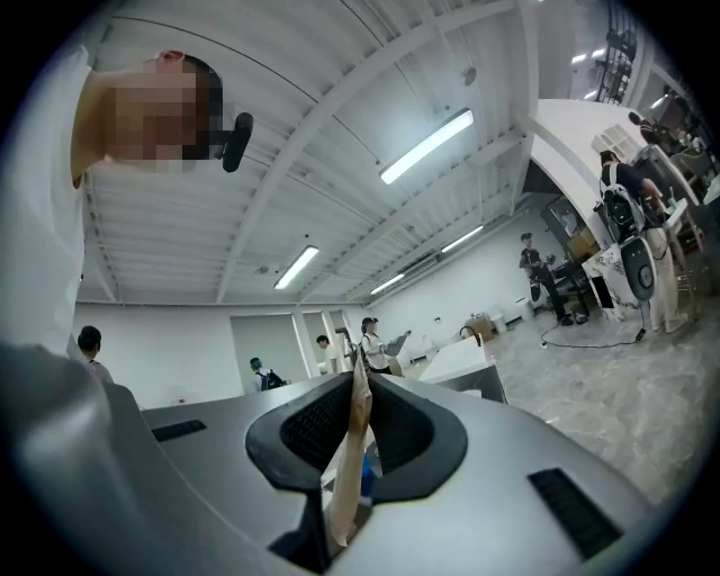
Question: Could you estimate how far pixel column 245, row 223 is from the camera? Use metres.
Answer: 1.680

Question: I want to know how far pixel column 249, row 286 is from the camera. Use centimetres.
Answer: 308.0

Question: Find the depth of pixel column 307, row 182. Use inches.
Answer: 66.0

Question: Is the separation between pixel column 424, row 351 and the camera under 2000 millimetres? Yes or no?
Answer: No

